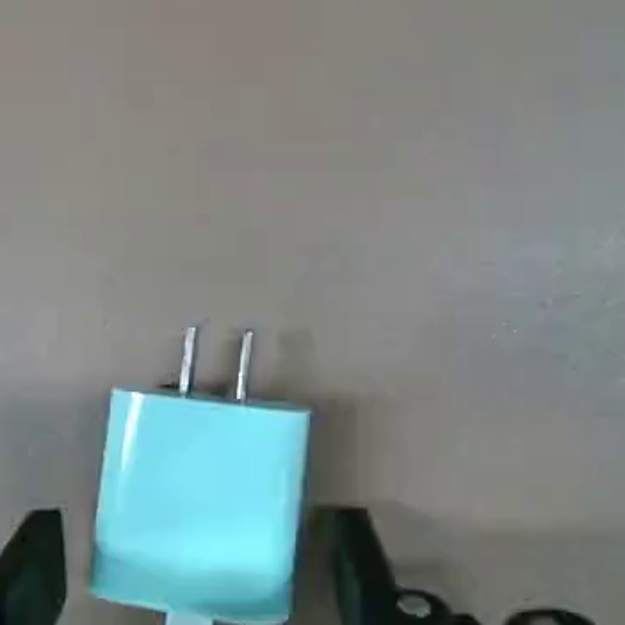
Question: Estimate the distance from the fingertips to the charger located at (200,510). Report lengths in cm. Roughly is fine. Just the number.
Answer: 2

